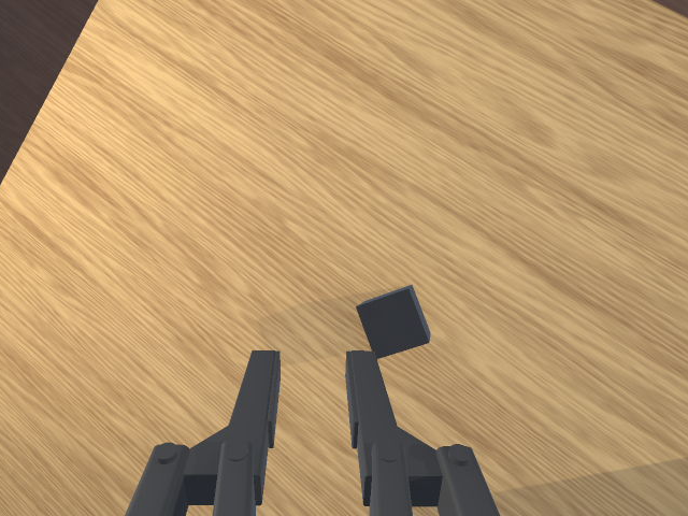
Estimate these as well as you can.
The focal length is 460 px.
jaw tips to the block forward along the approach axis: 7.1 inches
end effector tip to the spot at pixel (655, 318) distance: 12.5 inches
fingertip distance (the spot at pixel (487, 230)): 10.7 inches
